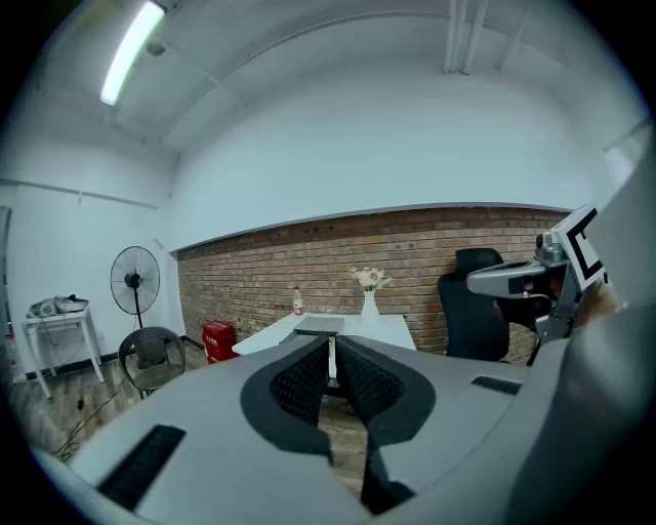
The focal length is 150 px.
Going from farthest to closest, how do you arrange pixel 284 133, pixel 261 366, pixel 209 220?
pixel 209 220 > pixel 284 133 > pixel 261 366

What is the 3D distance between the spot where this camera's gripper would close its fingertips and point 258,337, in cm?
78.3

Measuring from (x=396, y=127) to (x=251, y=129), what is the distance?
4.323ft

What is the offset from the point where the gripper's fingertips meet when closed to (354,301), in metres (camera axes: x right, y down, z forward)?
(0.161, 0.213, 0.908)

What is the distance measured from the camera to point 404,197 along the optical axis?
31.07 inches

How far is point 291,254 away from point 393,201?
792 millimetres

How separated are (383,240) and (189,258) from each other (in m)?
2.331

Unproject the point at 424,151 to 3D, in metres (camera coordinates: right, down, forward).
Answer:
(0.579, -0.675, 0.730)

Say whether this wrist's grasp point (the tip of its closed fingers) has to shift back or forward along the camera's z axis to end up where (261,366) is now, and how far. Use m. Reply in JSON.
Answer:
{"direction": "back", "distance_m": 0.045}

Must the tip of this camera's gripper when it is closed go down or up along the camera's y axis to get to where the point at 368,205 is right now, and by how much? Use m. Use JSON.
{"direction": "up", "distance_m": 0.384}

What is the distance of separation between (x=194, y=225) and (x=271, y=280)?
1.199 meters

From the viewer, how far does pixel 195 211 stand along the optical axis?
1.394 metres

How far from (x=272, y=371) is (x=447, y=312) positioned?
95.7 cm

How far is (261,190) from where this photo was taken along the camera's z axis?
3.544 feet

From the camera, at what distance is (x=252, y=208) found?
1108mm

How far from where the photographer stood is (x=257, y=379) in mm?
55

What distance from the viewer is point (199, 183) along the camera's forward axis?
4.564 feet

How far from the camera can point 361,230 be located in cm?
100.5

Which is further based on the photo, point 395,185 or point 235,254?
point 235,254

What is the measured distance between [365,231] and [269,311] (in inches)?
39.23

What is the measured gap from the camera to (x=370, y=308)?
80.0 centimetres

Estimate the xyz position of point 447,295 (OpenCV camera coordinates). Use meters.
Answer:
(0.635, 0.179, 0.705)

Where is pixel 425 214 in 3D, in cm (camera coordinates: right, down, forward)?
(62.0, -30.7, 87.6)

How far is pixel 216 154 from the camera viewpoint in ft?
4.271

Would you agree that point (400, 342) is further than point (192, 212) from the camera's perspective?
No

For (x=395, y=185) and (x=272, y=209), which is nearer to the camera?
(x=395, y=185)

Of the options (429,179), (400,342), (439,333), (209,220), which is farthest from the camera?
(209,220)
